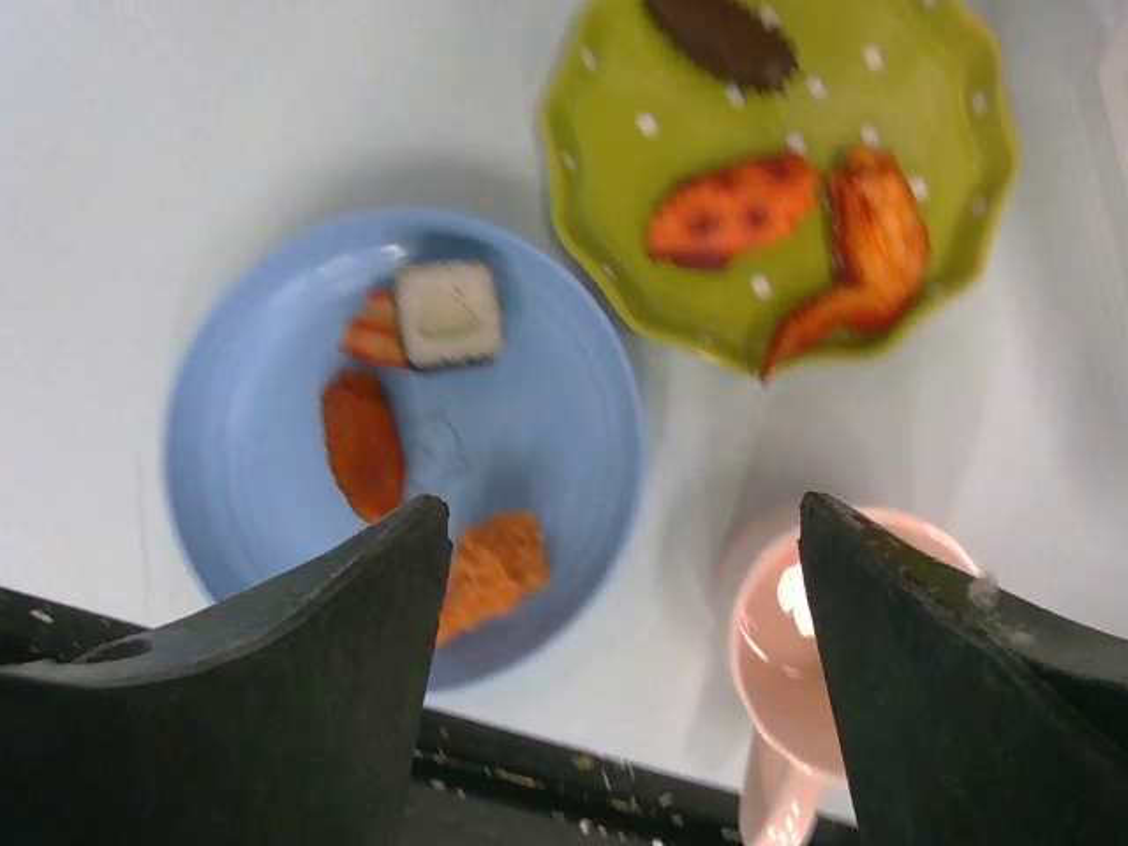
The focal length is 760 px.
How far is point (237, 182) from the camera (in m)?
0.338
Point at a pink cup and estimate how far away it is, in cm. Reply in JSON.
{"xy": [794, 767], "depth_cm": 25.1}
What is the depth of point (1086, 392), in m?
0.325
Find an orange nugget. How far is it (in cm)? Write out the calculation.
Location: (737, 210)
Opposite edges: (647, 240), (815, 189)
Size in the image = √((815 − 647)² + (240 − 189)²) = 176 px
Actual size ≈ 7.1 cm
Distance = focal length × actual size / size in the image = 760 × 7.1 / 176 = 30.7 cm
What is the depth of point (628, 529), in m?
0.306
